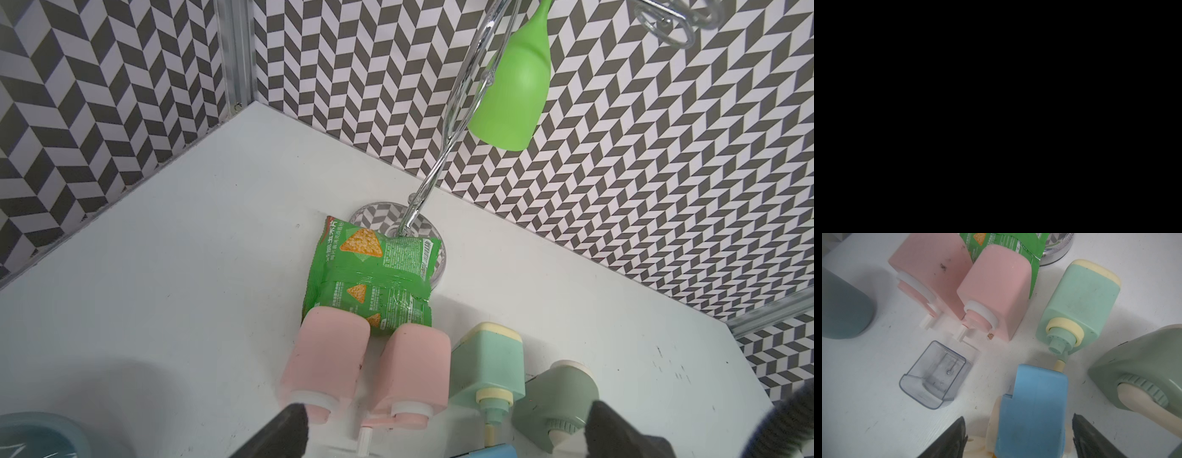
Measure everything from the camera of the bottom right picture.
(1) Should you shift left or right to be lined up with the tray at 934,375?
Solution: left
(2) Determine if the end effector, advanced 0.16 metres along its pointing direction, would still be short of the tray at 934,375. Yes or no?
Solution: No.
